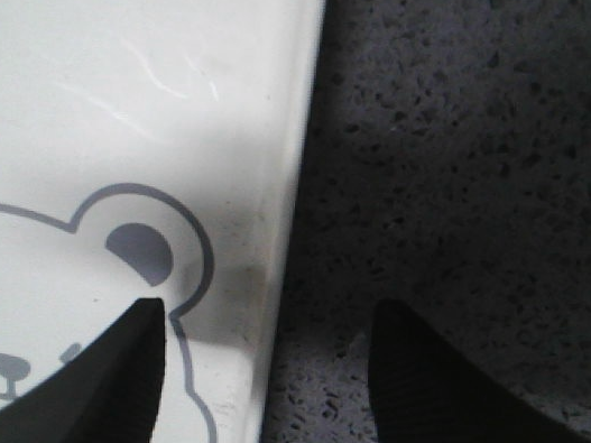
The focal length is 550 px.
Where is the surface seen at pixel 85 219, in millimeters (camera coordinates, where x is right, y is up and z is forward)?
(-52, 1, 137)

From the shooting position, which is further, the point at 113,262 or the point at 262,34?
the point at 113,262

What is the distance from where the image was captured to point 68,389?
7.9 centimetres

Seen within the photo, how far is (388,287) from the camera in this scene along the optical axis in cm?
13.4

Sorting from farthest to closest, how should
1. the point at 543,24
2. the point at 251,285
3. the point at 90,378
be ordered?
the point at 251,285 > the point at 543,24 > the point at 90,378

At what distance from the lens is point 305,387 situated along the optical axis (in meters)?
0.146

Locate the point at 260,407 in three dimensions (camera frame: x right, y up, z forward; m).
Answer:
(-0.009, -0.049, 0.148)

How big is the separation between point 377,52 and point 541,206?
1.89 inches

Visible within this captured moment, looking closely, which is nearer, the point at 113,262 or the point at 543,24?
the point at 543,24

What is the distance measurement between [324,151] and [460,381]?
0.056 metres

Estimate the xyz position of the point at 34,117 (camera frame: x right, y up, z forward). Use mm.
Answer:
(-62, 25, 130)

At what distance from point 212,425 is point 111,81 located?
0.094m

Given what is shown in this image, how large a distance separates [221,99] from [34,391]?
69 millimetres

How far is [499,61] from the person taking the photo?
0.370ft

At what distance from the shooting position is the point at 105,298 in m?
0.144

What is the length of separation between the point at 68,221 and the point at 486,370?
109 millimetres

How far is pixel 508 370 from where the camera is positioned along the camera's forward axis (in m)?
0.138

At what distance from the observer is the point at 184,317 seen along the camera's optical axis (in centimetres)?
14.2

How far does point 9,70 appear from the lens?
0.126 m

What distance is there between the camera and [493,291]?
0.131 metres

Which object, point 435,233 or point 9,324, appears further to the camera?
point 9,324

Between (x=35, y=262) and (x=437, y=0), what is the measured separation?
0.116 metres

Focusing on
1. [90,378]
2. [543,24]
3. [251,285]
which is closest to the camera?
[90,378]
